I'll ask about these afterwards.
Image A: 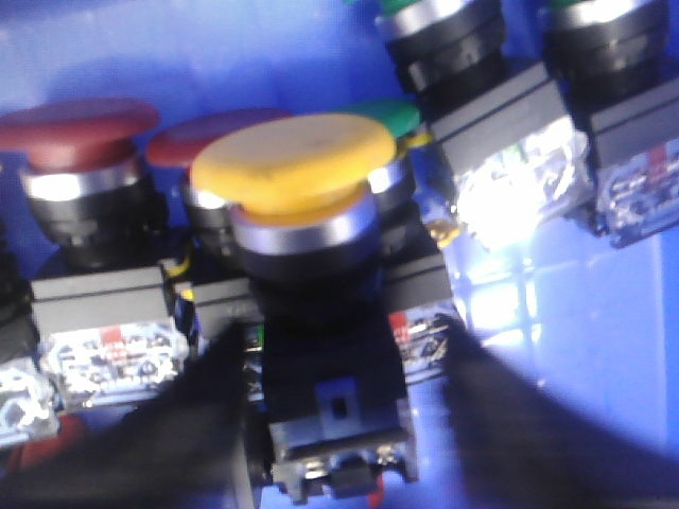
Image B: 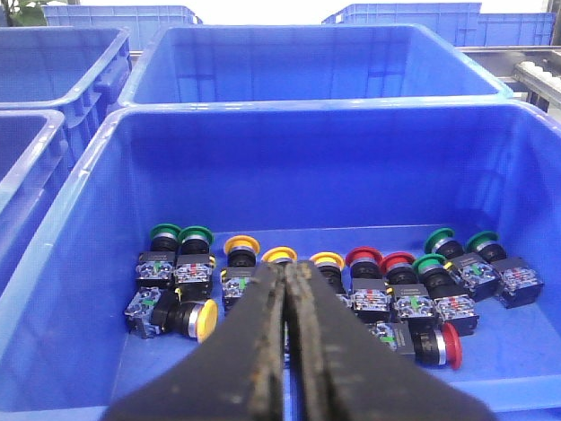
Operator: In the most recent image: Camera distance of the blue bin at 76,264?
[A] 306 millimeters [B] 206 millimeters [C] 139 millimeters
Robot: [A]
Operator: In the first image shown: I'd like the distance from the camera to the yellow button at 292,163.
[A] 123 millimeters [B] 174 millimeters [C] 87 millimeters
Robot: [C]
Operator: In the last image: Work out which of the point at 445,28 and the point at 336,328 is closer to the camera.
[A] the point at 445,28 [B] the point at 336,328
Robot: [B]
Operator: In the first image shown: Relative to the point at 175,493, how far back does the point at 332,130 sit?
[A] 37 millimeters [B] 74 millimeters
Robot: [A]
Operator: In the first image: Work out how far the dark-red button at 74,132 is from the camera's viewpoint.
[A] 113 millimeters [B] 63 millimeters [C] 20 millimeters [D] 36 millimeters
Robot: [A]
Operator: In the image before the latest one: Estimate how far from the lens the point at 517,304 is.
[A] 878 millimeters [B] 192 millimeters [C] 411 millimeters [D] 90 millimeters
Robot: [B]
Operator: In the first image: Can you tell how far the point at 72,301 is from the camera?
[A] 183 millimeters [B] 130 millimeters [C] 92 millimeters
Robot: [B]
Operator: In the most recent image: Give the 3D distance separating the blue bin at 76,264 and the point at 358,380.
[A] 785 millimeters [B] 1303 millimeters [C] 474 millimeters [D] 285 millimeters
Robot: [D]
